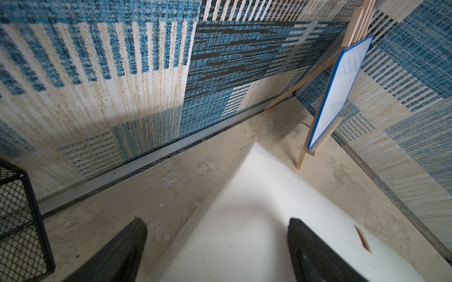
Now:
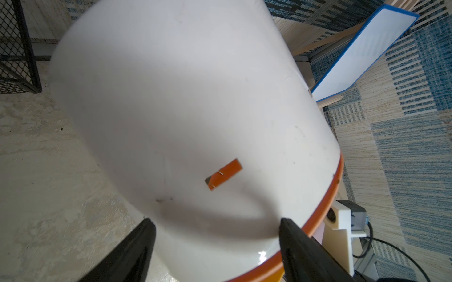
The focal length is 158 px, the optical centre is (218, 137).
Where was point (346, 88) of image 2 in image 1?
[341, 107]
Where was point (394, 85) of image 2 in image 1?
[385, 90]
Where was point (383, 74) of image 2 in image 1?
[369, 84]
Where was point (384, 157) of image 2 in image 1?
[418, 158]
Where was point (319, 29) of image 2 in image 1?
[292, 71]
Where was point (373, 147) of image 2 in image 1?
[400, 152]
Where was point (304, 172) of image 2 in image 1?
out of view
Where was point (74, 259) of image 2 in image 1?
out of view
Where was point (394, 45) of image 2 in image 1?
[365, 58]
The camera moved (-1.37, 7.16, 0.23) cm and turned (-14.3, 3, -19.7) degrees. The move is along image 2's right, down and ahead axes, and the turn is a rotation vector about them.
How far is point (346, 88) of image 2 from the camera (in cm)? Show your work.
In image 1: (341, 107)
Lens distortion: small
Without the rotation = (341, 107) rotated by (14.3, -3, 19.7) degrees = (343, 110)
Parallax in y = 110 - 88 = 22 px
Pixels from centre = 110 - 137 = -27 px
Depth = (focal length * move down - pixels from centre * move ahead) / parallax = (158 * 7.16 - (-27) * 0.23) / 22 = (1131.28 - (-6.21)) / 22 = 1137.49 / 22 = 51.7 cm
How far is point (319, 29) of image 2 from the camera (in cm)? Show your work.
In image 1: (292, 71)
Lens distortion: small, but non-square pixels can throw off triangulation
Depth by eye ≈ 49.1 cm
